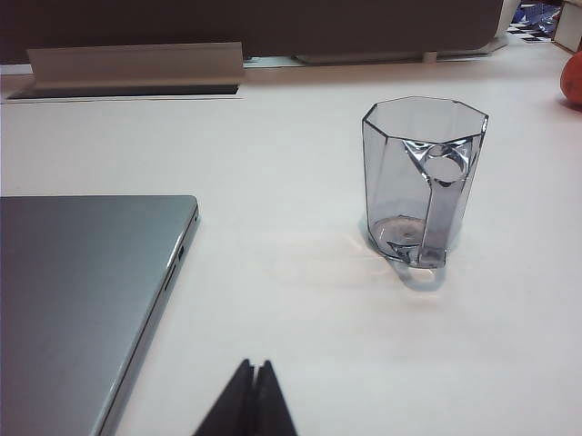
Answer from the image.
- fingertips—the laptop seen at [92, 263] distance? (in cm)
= 24.0
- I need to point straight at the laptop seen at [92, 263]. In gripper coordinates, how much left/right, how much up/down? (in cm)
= left 13.9, down 10.0
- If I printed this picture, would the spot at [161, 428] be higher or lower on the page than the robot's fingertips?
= lower
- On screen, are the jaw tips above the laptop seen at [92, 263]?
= no
